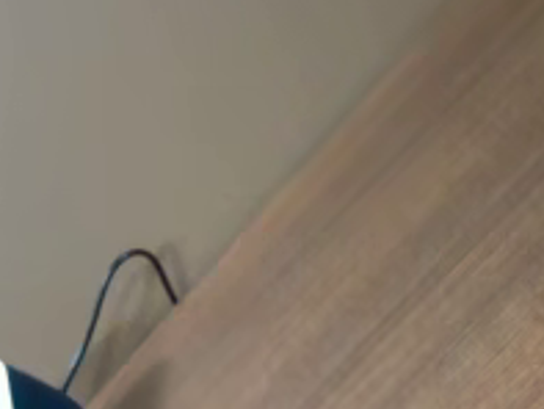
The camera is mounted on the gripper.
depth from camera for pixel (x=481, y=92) around 48.5 cm
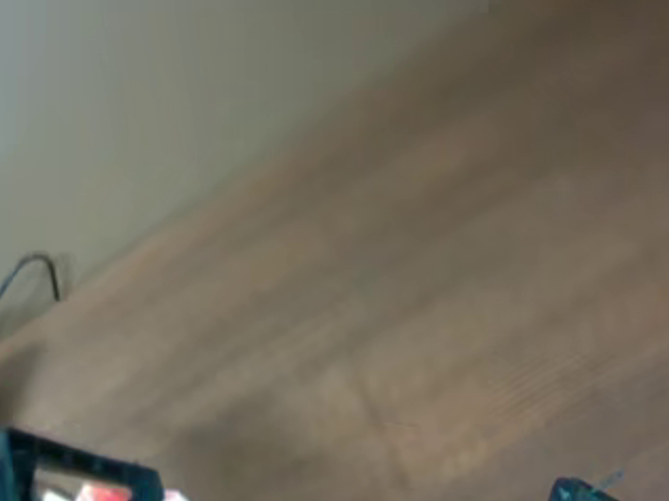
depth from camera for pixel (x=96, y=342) around 52.1 cm
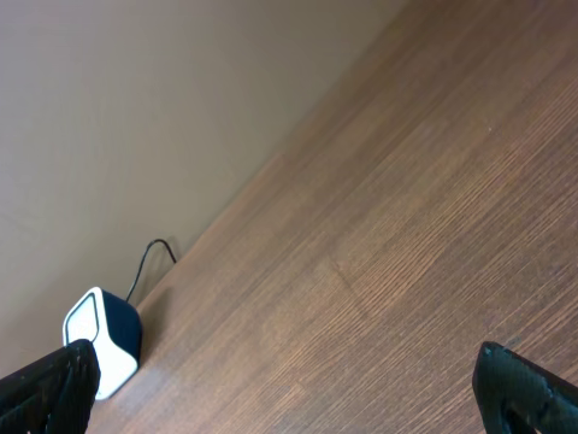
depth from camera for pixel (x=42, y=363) around 7.7 cm
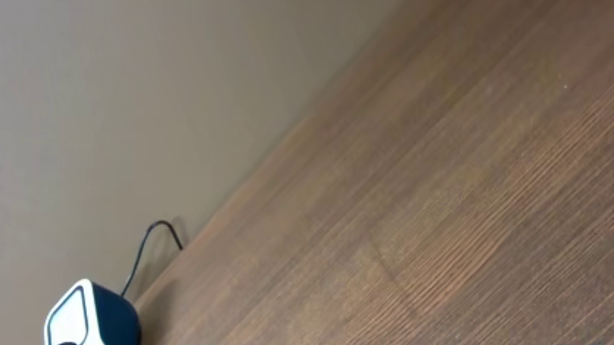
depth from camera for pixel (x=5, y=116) around 54.1 cm
